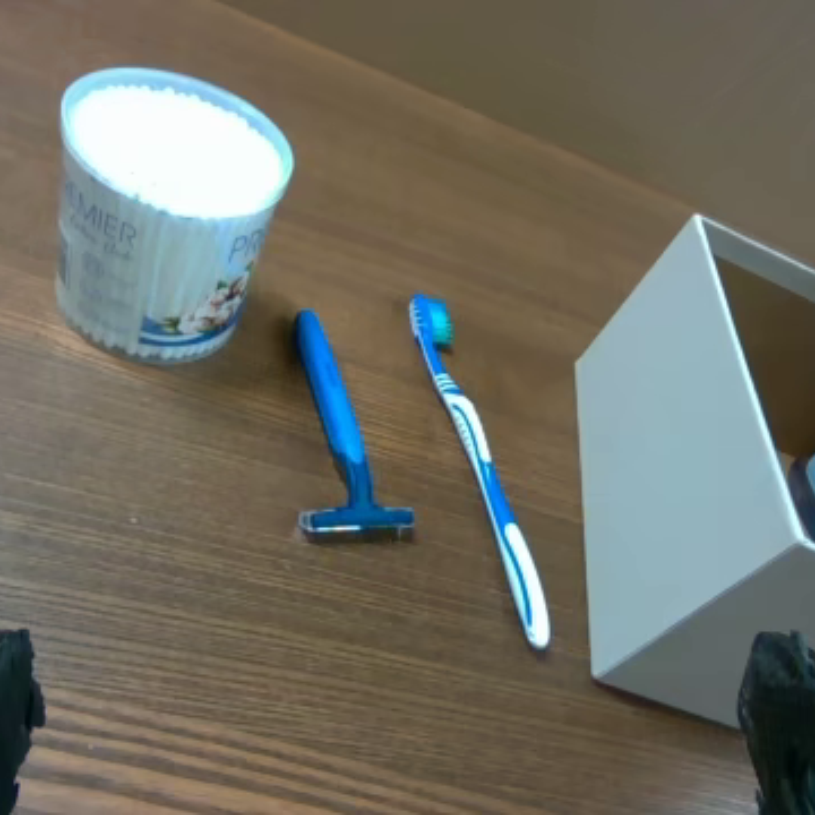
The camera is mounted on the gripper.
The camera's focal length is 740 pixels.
Question: To separate the round white-lidded jar at column 177, row 157 from the blue-and-white toothbrush at column 429, row 309 by inserting the gripper between them, on which side of the blue-and-white toothbrush at column 429, row 309 does it enter in the image, right or left?
1) right
2) left
Answer: 2) left

Question: When pixel columns are numbered from the left, which object has the smaller column index, the blue-and-white toothbrush at column 429, row 309 or the round white-lidded jar at column 177, row 157?
1) the blue-and-white toothbrush
2) the round white-lidded jar
Answer: 2) the round white-lidded jar

Question: If a sonar at the camera pinged, whose echo would come back last, the blue-and-white toothbrush at column 429, row 309 or the round white-lidded jar at column 177, row 157?
1) the round white-lidded jar
2) the blue-and-white toothbrush
Answer: 2) the blue-and-white toothbrush

